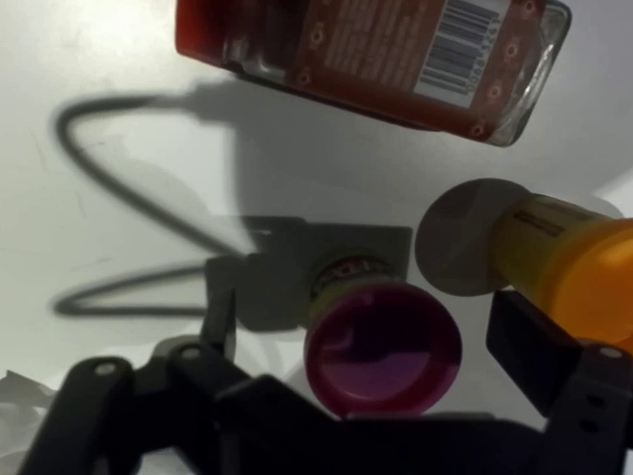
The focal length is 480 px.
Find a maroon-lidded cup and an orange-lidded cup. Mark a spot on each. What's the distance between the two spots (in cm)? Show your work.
Maroon-lidded cup: at (385, 349), depth: about 16.7 cm
Orange-lidded cup: at (618, 280), depth: about 15.6 cm
Difference in the image plane: about 7.7 cm
Depth difference = 16.7 - 15.6 = 1.1 cm
Total distance = sqrt(difference in the image plane^2 + depth difference^2) = sqrt(7.7^2 + 1.1^2) = 7.8 cm
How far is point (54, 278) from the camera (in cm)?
20.2
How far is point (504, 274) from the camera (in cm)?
19.3
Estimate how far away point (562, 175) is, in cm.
19.5
